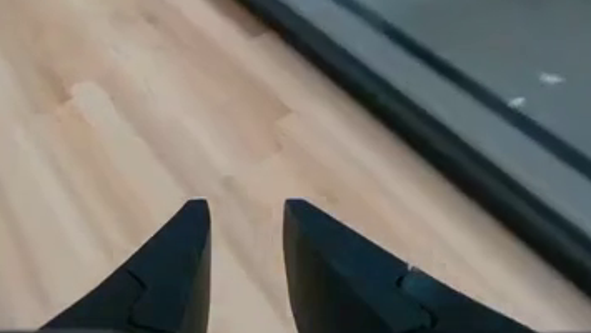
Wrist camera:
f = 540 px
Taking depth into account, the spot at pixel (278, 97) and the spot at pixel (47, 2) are 21.1 cm apart.
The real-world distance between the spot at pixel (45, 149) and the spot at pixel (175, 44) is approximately 12.7 cm.
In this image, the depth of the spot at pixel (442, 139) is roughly 33.3 cm.
